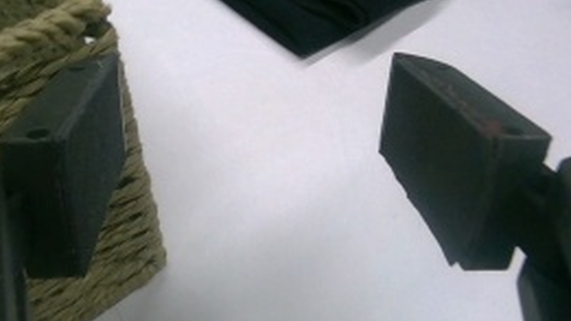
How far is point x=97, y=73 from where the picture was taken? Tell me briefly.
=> The depth at point x=97, y=73 is 88 mm.
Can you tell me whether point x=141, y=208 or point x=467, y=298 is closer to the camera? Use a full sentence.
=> Checking point x=141, y=208 against point x=467, y=298, the one with less depth is point x=141, y=208.
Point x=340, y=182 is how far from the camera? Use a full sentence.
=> Seen from the camera, point x=340, y=182 lies at a depth of 218 mm.
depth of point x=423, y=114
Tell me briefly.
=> Point x=423, y=114 sits 99 mm from the camera.
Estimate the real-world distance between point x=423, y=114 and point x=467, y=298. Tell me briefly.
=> Straight-line distance, point x=423, y=114 to point x=467, y=298: 117 mm.
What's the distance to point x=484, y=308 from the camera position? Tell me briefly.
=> From the lens, point x=484, y=308 is about 189 mm away.
